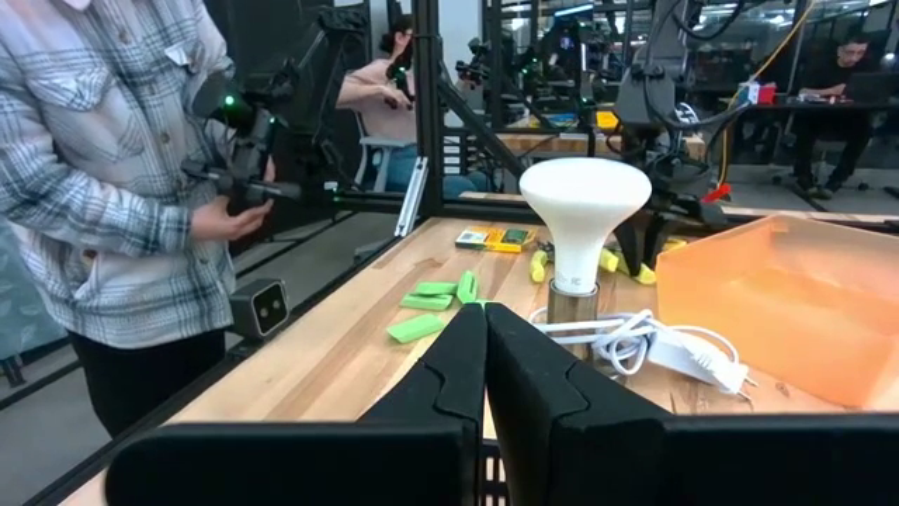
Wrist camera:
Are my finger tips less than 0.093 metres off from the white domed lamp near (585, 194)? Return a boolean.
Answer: False
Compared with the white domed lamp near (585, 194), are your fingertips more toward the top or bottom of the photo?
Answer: Bottom
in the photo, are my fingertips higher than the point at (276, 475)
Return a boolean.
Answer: True
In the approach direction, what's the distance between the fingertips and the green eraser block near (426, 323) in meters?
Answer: About 0.306 metres
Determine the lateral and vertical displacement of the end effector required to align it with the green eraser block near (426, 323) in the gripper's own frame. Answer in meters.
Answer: 0.032 metres left and 0.176 metres down
